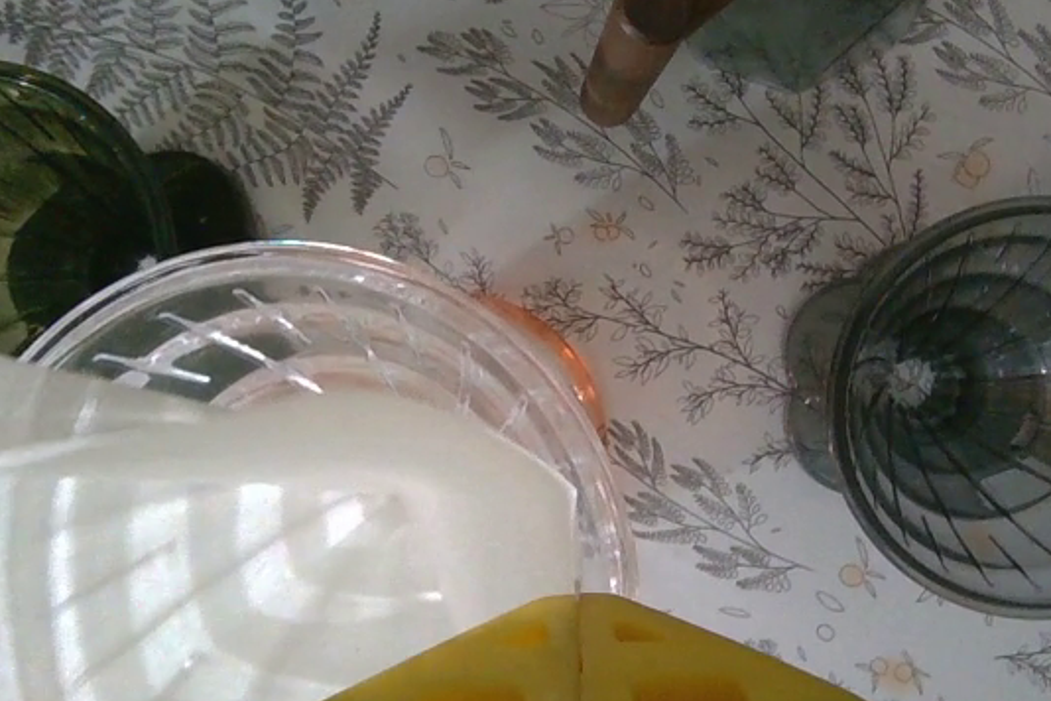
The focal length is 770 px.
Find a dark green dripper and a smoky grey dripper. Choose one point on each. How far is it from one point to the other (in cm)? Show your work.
Dark green dripper: at (22, 182), depth: about 23.5 cm
Smoky grey dripper: at (1016, 398), depth: about 24.1 cm
Difference in the image plane: about 31.8 cm
Depth difference = 24.1 - 23.5 = 0.6 cm
Distance = sqrt(difference in the image plane^2 + depth difference^2) = sqrt(31.8^2 + 0.6^2) = 31.8 cm
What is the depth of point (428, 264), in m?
0.276
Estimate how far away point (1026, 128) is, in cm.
26.8
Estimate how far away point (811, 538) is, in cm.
27.5
